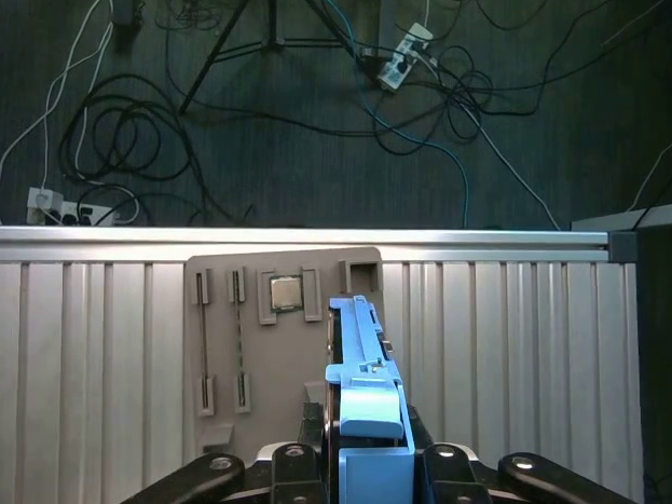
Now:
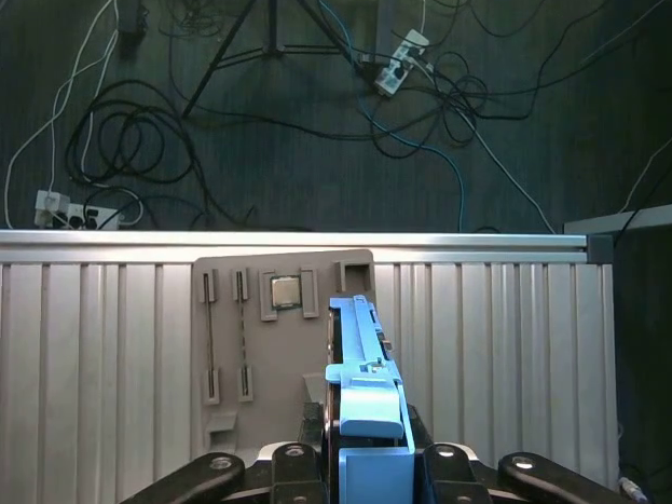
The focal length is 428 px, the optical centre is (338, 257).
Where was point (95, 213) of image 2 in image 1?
[89, 211]
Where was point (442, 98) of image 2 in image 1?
[446, 93]
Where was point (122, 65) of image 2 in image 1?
[117, 59]
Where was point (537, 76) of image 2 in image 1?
[544, 70]
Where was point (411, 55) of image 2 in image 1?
[414, 49]
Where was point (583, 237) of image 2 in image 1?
[604, 235]
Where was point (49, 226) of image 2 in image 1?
[39, 224]
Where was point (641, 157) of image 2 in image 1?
[650, 154]
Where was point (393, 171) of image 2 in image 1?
[396, 168]
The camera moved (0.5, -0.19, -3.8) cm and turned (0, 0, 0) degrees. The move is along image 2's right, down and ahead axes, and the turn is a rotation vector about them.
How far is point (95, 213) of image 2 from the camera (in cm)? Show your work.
Same point in image 1: (89, 211)
Lens distortion: small
Without the rotation = (89, 211) rotated by (0, 0, 0) degrees = (89, 211)
Disparity in x = 89 - 95 = -6 px, too small to triangulate
Depth ~ 124.8 cm
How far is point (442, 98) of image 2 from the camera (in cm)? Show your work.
Same point in image 1: (446, 93)
Lens distortion: small
Without the rotation = (446, 93) rotated by (0, 0, 0) degrees = (446, 93)
Disparity in y = 93 - 98 = -5 px, too small to triangulate
Depth ~ 146.0 cm
